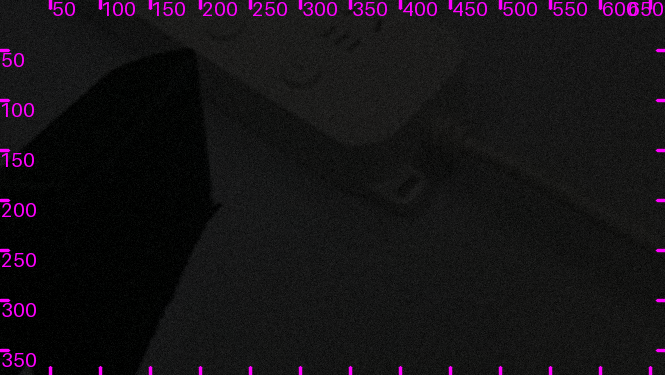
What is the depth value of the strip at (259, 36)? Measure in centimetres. About 27.1 cm
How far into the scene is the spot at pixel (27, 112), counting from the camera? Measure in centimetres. About 30.5 cm
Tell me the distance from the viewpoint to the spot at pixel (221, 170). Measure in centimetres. About 27.7 cm
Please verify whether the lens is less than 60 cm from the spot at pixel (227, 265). Yes
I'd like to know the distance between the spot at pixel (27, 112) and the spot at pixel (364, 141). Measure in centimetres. About 15.7 cm
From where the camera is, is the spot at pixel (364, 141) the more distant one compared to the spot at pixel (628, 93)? No
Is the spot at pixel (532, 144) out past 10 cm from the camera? Yes
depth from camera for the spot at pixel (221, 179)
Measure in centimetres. About 27.4 cm
